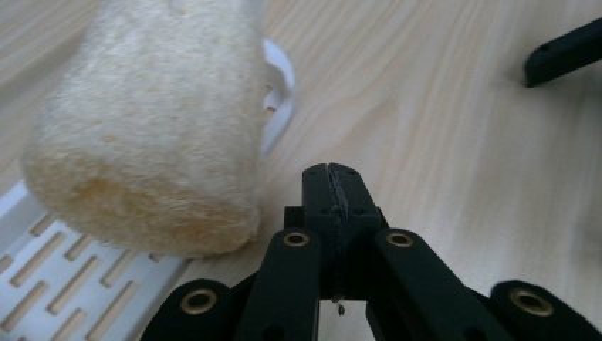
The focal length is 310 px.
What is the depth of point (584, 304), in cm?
12.5
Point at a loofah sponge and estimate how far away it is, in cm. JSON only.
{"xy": [152, 120], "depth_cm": 7.4}
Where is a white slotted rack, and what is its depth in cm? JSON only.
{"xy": [44, 284], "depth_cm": 11.1}
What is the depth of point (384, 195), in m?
0.140
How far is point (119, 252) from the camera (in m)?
0.118
